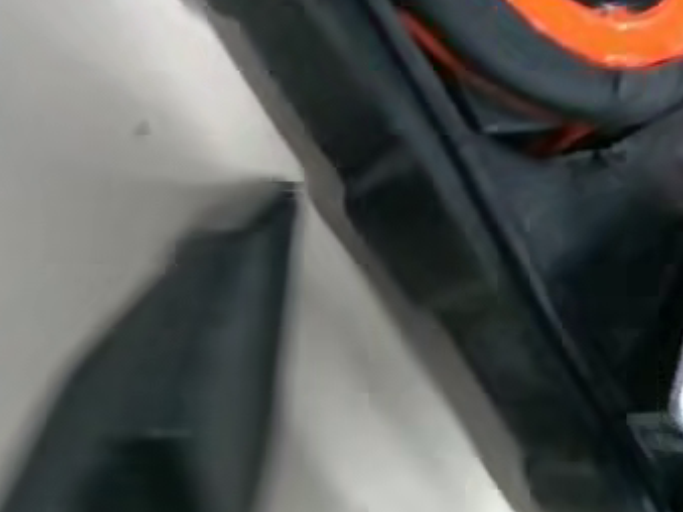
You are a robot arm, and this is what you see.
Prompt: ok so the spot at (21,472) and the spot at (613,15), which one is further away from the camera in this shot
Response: the spot at (613,15)

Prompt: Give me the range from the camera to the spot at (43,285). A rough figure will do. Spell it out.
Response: nine centimetres

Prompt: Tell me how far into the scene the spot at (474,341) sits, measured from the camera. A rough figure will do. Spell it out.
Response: ten centimetres

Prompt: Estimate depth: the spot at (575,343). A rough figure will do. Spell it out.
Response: nine centimetres

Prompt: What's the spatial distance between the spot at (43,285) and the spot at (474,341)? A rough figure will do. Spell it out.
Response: five centimetres

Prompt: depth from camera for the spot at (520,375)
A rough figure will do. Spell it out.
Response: nine centimetres

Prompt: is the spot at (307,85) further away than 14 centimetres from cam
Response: no

